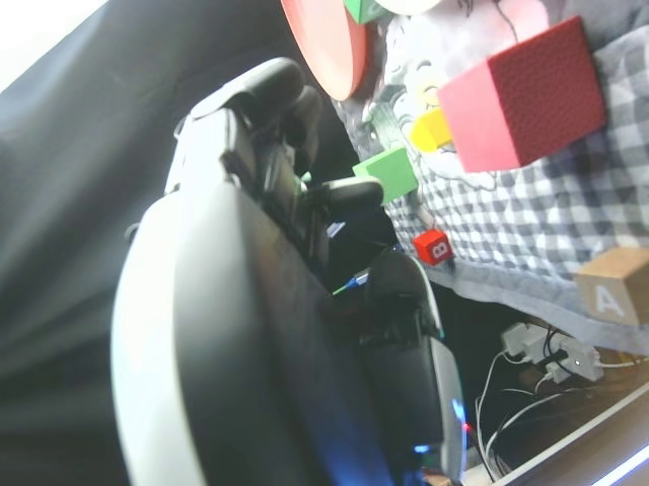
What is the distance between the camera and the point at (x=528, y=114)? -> Roughly 12.3 centimeters.
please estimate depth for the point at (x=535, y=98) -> Roughly 12.3 centimeters.
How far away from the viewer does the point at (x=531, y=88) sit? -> Roughly 12.2 centimeters.
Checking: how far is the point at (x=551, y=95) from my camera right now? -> Roughly 12.4 centimeters.
